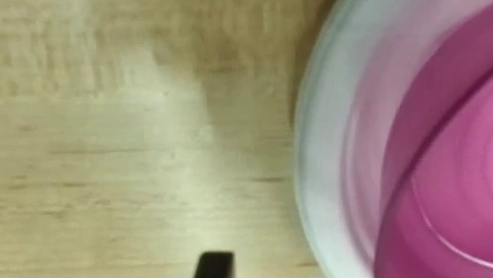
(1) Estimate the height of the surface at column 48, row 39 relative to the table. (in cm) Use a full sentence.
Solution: Relative to the table, the height of the surface at column 48, row 39 is 0.0 centimeters.
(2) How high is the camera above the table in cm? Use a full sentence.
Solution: The lens's height over the table is 17.0 centimeters.
